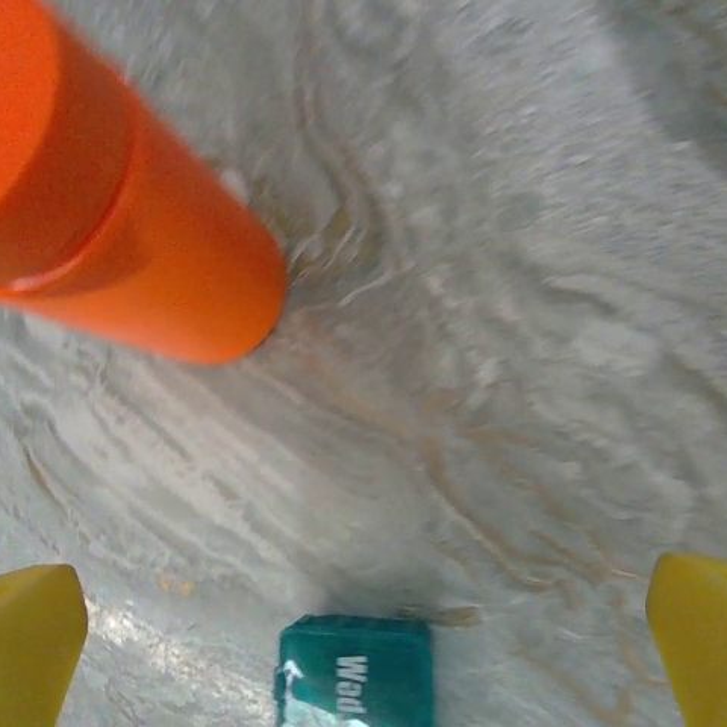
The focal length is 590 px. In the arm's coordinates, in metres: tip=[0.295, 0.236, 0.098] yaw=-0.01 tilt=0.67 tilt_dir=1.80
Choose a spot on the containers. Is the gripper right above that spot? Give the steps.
Containers: at (355, 676)
Going straight down, the gripper lands at: (416, 540)
Gap right in the picture ≈ -0.015 m
Gap up in the picture ≈ -0.031 m
Picture right, in the arm's axes = (cos(yaw), sin(yaw)) = (cos(-0.01), sin(-0.01)) = (1.000, -0.010)
Picture up, in the arm's axes = (-sin(yaw), cos(yaw)) = (0.010, 1.000)
Move = gap right × picture right + gap up × picture up = -0.015 × (1.000, -0.010) + (-0.031) × (0.010, 1.000) = (-0.015, -0.031) m
Goal = tip + move = (0.295, 0.236) + (-0.015, -0.031) = (0.280, 0.205) m
Distance to move = √((-0.015)² + (-0.031)²) = 0.034 m
Lined up (within 0.02 m)? 0.034 ≥ 0.02, so no
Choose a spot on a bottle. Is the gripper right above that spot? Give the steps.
Bottle: at (71, 182)
Going straight down, the gripper lands at: (416, 540)
Gap right in the picture ≈ -0.043 m
Gap up in the picture ≈ 0.064 m
Picture right, in the arm's axes = (cos(yaw), sin(yaw)) = (cos(-0.01), sin(-0.01)) = (1.000, -0.010)
Picture up, in the arm's axes = (-sin(yaw), cos(yaw)) = (0.010, 1.000)
Move = gap right × picture right + gap up × picture up = -0.043 × (1.000, -0.010) + 0.064 × (0.010, 1.000) = (-0.042, 0.064) m
Goal = tip + move = (0.295, 0.236) + (-0.042, 0.064) = (0.253, 0.300) m
Distance to move = √((-0.042)² + 0.064²) = 0.077 m
Lined up (within 0.02 m)? 0.077 ≥ 0.02, so no
